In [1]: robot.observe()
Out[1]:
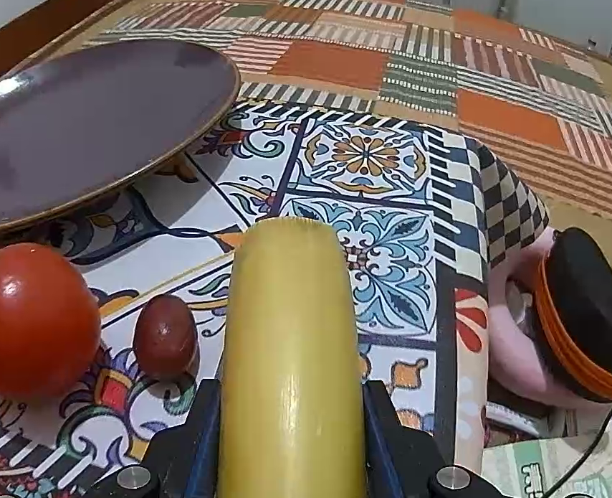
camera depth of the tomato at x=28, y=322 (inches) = 3.9
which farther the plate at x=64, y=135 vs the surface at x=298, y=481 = plate at x=64, y=135
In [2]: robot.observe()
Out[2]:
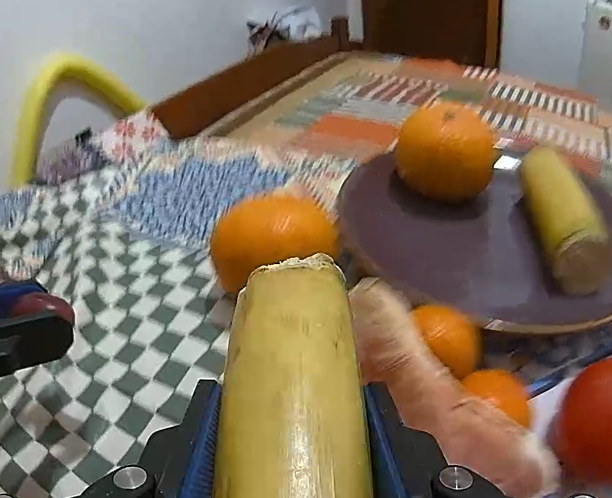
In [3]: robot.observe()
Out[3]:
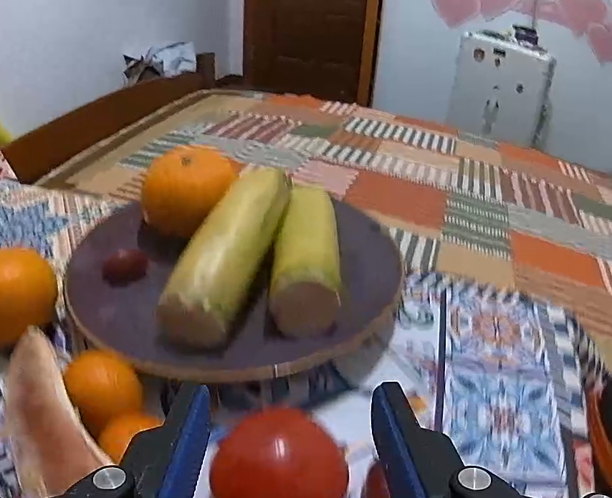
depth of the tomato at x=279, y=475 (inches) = 4.8
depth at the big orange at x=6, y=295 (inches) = 7.1
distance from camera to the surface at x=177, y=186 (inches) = 10.0
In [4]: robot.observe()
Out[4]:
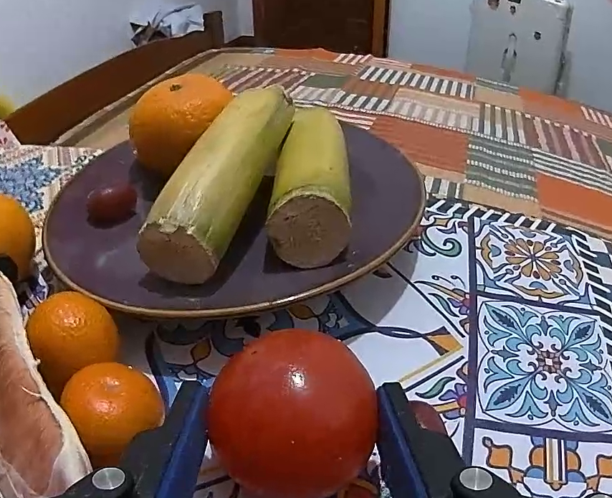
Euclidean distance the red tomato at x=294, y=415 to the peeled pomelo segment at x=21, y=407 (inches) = 3.2
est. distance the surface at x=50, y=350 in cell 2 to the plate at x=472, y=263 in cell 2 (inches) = 8.0
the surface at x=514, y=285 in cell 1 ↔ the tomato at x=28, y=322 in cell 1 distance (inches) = 14.5
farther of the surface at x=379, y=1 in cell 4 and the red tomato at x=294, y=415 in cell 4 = surface at x=379, y=1 in cell 4
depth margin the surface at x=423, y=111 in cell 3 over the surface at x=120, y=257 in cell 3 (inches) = 69.1
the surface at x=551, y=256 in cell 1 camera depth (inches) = 12.7
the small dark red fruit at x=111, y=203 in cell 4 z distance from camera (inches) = 8.4
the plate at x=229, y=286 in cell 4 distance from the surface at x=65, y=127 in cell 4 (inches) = 32.6
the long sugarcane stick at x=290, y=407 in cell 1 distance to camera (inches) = 3.6
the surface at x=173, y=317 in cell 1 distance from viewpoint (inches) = 5.1
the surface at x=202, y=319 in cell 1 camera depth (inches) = 5.8
